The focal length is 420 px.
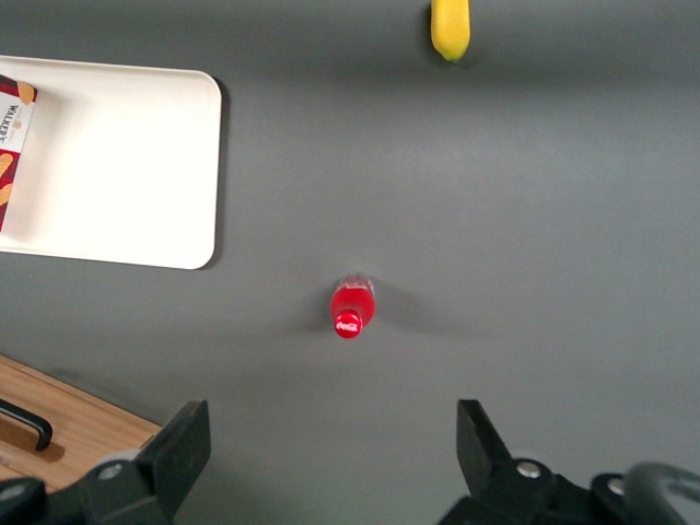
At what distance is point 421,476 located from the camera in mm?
621

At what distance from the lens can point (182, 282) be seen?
0.60m

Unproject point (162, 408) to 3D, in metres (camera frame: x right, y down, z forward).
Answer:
(-0.288, 0.217, 0.625)

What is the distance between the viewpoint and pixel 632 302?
579mm

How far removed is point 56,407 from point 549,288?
701mm

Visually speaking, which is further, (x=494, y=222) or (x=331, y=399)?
(x=331, y=399)

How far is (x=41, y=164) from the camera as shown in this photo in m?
0.59

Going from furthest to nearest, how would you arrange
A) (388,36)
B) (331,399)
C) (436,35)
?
(331,399) > (388,36) > (436,35)

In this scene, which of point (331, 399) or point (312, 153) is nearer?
point (312, 153)

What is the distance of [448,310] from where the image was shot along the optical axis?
0.59m

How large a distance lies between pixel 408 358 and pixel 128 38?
583 millimetres

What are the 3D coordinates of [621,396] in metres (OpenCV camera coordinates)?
(0.380, 0.190, 0.595)

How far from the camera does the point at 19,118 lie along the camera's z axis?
0.57 m

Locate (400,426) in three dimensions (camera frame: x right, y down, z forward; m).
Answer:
(0.066, 0.238, 0.612)

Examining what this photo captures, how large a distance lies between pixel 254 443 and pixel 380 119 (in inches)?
19.69

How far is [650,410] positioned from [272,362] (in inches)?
21.44

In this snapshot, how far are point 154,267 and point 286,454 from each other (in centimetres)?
33.5

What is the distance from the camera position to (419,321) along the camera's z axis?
593 millimetres

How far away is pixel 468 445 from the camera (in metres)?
0.12

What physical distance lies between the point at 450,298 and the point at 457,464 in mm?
250

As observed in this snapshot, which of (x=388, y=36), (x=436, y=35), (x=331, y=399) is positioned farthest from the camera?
(x=331, y=399)

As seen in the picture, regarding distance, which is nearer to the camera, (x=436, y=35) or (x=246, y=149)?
(x=436, y=35)

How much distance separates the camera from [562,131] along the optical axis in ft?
1.82
